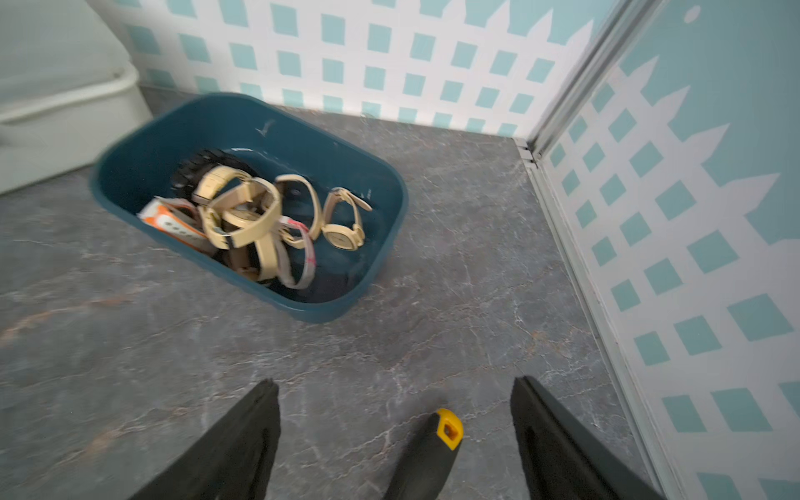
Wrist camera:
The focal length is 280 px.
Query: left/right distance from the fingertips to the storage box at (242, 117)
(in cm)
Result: 17.4 cm to the left, more or less.
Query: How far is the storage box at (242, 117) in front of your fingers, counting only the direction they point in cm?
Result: I'd say 27.6 cm.
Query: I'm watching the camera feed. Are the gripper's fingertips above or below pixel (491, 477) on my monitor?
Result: The gripper's fingertips appear above pixel (491, 477) in the picture.
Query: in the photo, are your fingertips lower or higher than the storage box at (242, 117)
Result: The fingertips are lower in the photo.
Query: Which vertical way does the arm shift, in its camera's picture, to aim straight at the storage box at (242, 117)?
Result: Up, toward the storage box at (242, 117).
